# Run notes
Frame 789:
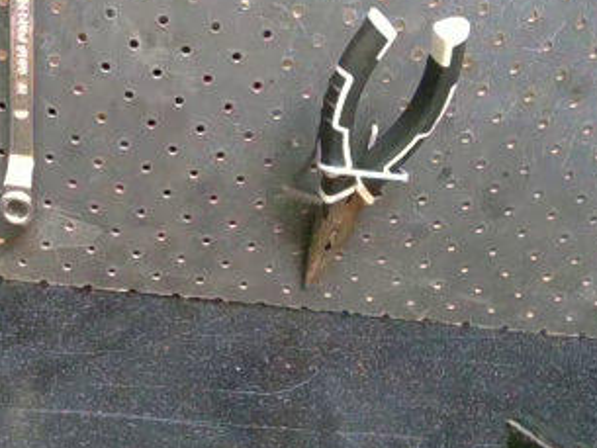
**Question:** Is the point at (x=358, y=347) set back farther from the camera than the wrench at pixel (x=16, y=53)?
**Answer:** Yes.

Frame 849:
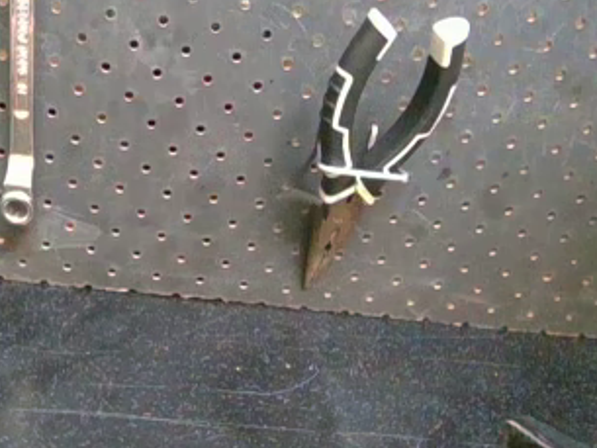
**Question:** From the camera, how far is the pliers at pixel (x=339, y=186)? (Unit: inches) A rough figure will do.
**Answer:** 13 in.

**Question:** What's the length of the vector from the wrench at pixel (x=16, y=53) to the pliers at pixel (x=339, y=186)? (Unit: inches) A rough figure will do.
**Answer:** 7 in.

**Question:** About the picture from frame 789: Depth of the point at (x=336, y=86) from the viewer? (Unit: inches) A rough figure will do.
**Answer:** 11 in.

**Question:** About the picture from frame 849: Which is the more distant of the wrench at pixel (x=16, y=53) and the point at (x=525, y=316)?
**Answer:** The point at (x=525, y=316).

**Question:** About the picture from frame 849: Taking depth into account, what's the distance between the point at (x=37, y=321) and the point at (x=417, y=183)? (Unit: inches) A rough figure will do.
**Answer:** 9 in.

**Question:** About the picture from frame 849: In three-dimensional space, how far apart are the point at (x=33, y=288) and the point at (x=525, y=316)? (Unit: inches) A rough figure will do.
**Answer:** 12 in.

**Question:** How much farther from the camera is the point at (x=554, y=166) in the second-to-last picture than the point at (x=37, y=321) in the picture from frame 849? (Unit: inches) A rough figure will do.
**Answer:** 2 in.

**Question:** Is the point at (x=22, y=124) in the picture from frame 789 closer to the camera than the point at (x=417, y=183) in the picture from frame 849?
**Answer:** Yes.

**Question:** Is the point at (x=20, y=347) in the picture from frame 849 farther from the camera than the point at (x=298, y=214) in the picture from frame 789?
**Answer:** No.

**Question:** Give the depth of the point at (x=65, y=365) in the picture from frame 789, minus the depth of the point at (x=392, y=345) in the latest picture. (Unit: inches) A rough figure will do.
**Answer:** -3 in.

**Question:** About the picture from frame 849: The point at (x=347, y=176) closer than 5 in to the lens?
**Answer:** No.

